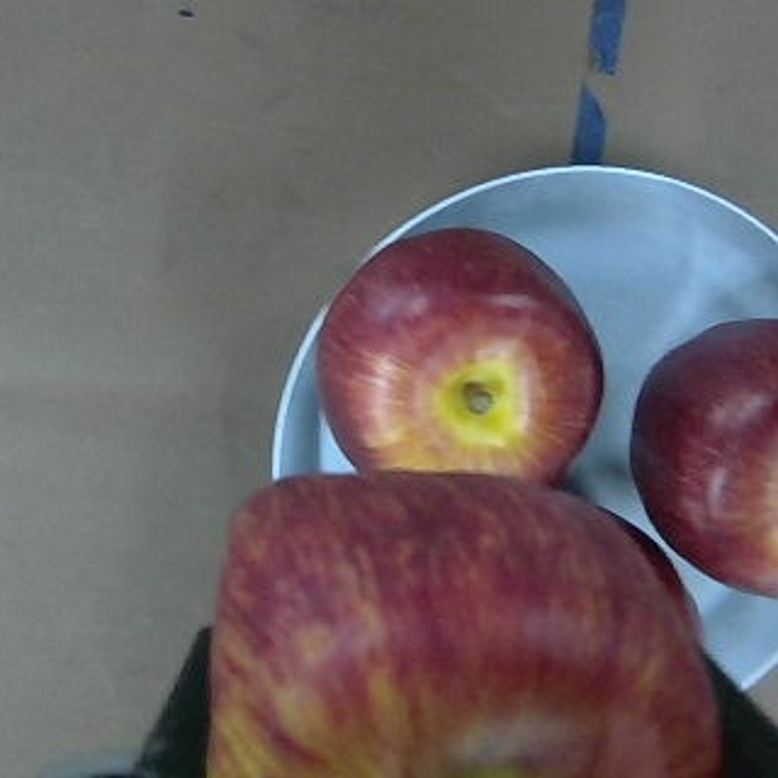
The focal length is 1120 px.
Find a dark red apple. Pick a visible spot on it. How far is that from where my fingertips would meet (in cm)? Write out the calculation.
Where the fingertips would meet: pixel (443, 687), depth: about 16.0 cm
Dark red apple: pixel (458, 356), depth: about 28.0 cm
Ahead = object depth - fingertip depth = 28.0 - 16.0 = 12.0 cm
Right of the fingertips: about 1.2 cm
Down from the fingertips: about -3.7 cm
Straight-line distance = sqrt(ahead^2 + right^2 + down^2) = sqrt(12.0^2 + 1.2^2 + (-3.7)^2) = 12.6 cm
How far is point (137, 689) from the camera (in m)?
0.36
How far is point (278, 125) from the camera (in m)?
0.34
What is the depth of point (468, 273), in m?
0.29
